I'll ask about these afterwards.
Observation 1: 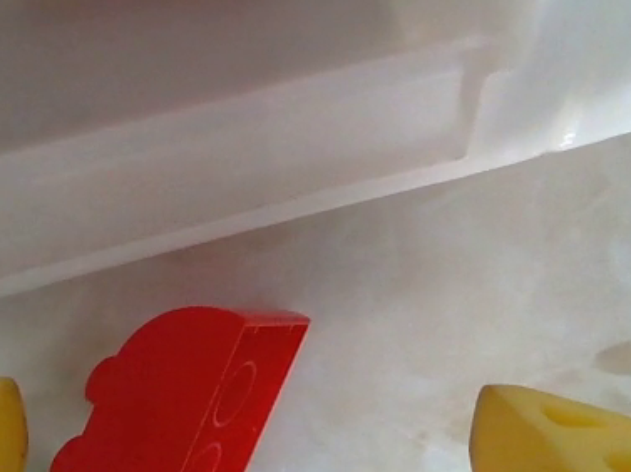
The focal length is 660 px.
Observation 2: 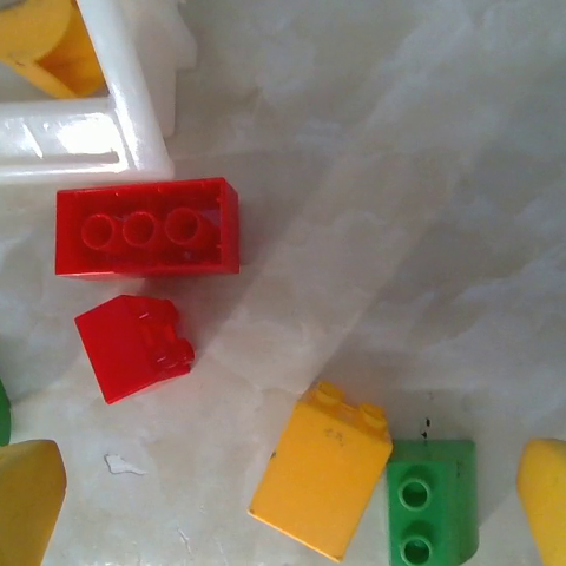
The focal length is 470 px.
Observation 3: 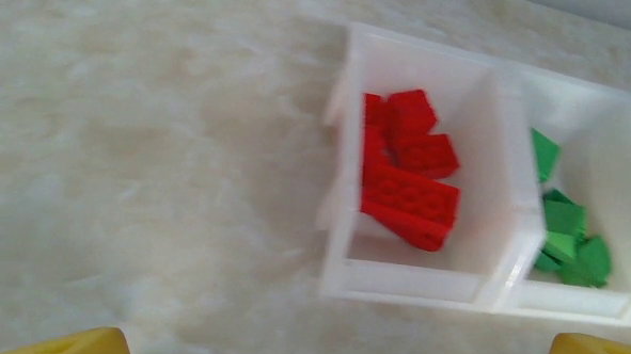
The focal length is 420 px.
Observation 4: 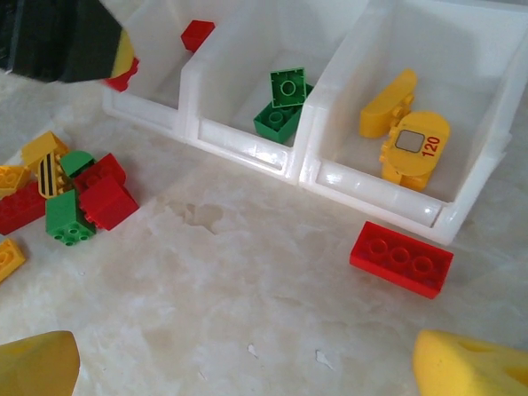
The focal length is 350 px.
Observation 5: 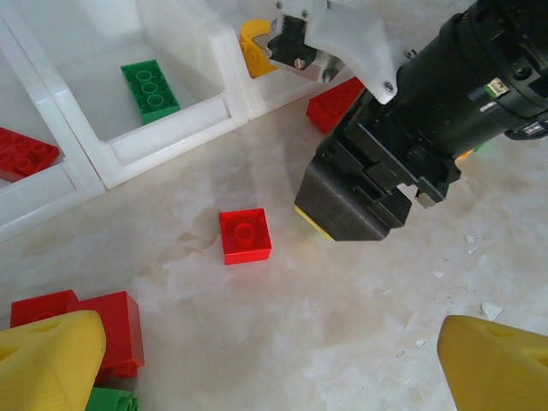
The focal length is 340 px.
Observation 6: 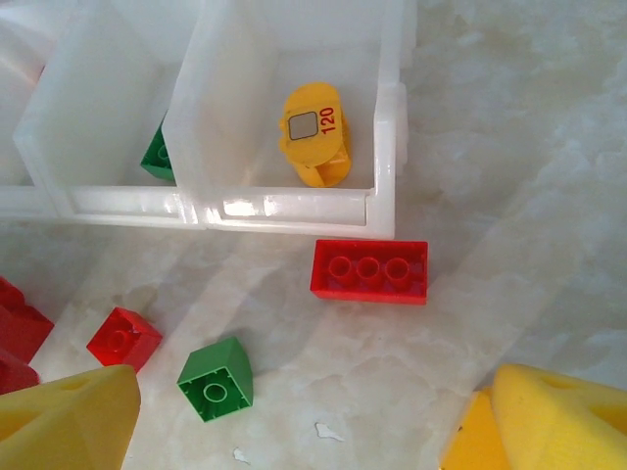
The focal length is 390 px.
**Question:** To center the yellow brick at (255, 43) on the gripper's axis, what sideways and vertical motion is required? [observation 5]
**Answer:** left: 0.015 m, up: 0.073 m

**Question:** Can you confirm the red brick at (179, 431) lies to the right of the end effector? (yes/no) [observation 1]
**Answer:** no

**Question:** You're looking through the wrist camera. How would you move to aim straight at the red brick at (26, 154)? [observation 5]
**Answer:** left: 0.179 m, up: 0.000 m

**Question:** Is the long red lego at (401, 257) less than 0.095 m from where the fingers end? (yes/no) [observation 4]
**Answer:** no

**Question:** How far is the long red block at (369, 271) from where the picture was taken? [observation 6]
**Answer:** around 0.218 m

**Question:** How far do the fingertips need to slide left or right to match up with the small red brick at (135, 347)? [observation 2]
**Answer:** left: 0.051 m

